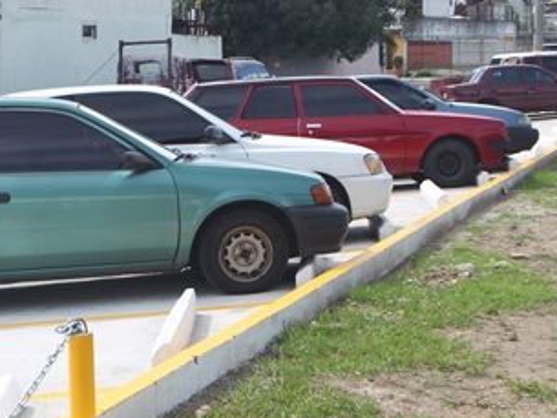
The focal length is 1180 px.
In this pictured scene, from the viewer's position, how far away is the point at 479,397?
5988 mm

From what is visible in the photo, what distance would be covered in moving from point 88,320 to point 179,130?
3.08 m

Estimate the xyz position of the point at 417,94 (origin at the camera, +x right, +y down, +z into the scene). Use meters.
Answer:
(1.88, -1.57, 16.23)

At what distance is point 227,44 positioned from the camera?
51498 mm

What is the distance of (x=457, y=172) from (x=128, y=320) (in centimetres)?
815

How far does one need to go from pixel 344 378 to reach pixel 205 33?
1530 inches

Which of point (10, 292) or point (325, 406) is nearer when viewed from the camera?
point (325, 406)

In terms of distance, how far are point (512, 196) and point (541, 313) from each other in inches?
271

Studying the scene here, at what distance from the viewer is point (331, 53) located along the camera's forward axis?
51870mm

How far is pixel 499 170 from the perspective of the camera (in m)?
16.4

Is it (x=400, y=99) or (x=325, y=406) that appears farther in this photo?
(x=400, y=99)

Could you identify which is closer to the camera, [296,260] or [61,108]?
[61,108]

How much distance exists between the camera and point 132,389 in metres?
5.38

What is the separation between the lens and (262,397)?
5850 mm

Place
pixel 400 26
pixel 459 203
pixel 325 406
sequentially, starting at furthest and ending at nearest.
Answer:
pixel 400 26 > pixel 459 203 > pixel 325 406

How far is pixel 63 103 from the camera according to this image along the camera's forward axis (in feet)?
28.2

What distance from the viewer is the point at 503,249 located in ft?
34.5

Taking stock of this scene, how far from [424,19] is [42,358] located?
7343cm

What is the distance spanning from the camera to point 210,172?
863cm

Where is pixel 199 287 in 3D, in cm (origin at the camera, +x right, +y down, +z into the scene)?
(-61, 61, 918)

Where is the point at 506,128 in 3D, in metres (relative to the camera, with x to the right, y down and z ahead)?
(3.17, -1.12, 16.74)

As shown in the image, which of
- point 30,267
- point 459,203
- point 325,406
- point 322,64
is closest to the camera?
point 325,406

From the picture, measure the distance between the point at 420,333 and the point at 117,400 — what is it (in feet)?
8.39
